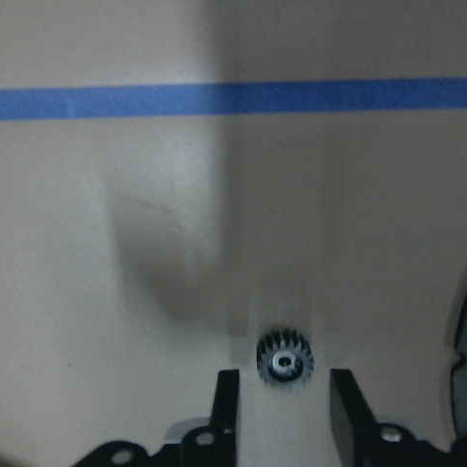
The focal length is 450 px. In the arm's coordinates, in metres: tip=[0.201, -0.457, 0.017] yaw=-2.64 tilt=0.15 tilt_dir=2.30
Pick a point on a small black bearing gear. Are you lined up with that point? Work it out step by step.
Small black bearing gear: at (284, 359)
Where the gripper would land: (278, 363)
Gap right in the image ~ 0.003 m
Gap up in the image ~ 0.001 m
Image right, in the arm's axes = (cos(yaw), sin(yaw)) = (cos(-2.64), sin(-2.64)) = (-0.877, -0.481)
Image up, in the arm's axes = (-sin(yaw), cos(yaw)) = (0.481, -0.877)
Move = gap right * image right + gap up * image up = 0.003 * (-0.877, -0.481) + 0.001 * (0.481, -0.877) = (-0.002, -0.002) m
New position = tip + move = (0.201, -0.457) + (-0.002, -0.002) = (0.199, -0.459) m
Distance to move = sqrt((-0.002)**2 + (-0.002)**2) = 0.003 m
Lined up (within 0.02 m)? 0.003 < 0.02, so yes
